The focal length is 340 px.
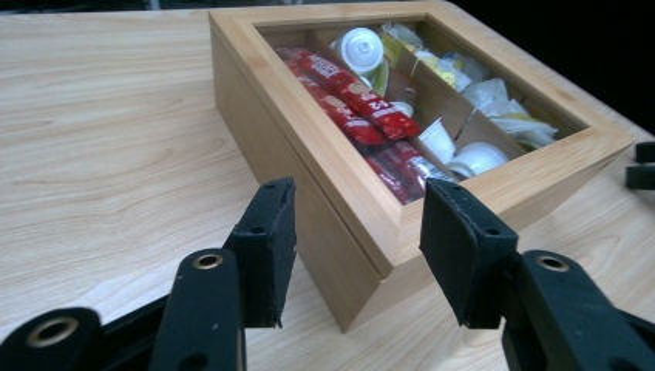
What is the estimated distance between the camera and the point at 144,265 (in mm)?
204

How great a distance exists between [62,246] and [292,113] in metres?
0.162

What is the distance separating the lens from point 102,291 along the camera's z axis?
189 mm

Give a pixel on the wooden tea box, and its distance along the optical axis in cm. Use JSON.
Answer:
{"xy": [325, 166], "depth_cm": 16.3}

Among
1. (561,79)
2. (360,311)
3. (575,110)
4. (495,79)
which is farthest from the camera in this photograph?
(561,79)

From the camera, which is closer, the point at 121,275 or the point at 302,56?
the point at 121,275

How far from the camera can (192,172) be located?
0.839ft

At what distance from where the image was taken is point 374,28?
314 millimetres

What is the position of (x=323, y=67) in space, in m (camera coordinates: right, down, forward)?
(-0.002, -0.088, 0.250)

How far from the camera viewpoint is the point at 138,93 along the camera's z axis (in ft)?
0.984

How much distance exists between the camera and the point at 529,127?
0.793 feet

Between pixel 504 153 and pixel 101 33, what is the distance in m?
0.406

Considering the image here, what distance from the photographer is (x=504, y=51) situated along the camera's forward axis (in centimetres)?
29.7

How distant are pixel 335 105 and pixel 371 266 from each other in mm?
115

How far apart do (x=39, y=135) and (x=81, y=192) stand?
6.9 centimetres

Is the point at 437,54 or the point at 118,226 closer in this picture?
the point at 118,226

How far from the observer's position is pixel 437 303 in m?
0.224

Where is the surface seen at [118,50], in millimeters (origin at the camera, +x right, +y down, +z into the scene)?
(-211, -137, 337)
